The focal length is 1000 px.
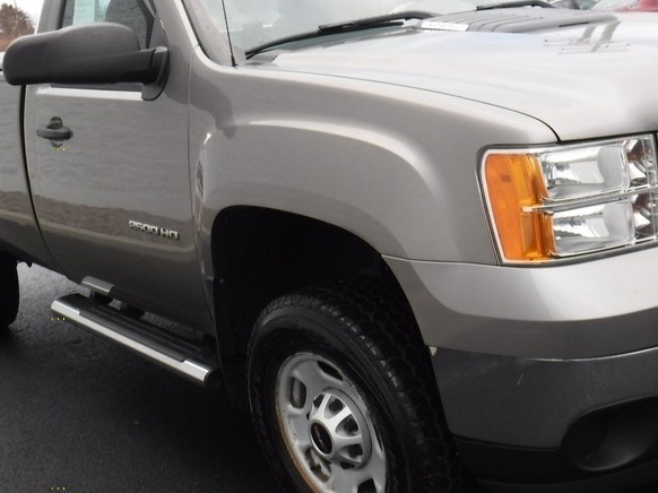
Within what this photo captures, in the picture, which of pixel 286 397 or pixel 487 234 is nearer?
pixel 487 234

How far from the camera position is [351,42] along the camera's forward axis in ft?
10.7

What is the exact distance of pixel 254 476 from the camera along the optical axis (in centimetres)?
367

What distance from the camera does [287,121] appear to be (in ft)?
9.08

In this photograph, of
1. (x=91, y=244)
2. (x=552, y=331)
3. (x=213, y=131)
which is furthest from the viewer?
(x=91, y=244)

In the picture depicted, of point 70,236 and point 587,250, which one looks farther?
point 70,236

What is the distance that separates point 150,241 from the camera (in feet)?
11.6

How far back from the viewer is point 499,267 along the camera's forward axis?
2.25 meters

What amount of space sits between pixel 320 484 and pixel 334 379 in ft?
1.19

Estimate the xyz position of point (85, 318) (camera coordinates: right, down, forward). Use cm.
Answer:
(-96, 28, 409)

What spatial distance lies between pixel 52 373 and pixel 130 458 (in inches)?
48.8

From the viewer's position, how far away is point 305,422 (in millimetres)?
3017

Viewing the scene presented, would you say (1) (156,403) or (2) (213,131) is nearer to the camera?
(2) (213,131)

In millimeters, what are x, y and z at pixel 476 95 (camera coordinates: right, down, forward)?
(357, -366, 2402)

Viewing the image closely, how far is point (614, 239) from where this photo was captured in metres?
2.25

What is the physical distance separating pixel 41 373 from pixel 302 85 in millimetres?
2838

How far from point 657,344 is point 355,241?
40.8 inches

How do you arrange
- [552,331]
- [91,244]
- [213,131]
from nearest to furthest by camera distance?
[552,331] < [213,131] < [91,244]

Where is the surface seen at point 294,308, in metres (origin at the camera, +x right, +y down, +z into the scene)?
(-0.09, 0.17, 2.82)

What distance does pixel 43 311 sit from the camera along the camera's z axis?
20.4 feet

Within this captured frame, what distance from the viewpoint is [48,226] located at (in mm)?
4266

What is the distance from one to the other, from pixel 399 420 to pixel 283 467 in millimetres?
714

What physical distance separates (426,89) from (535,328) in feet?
2.21
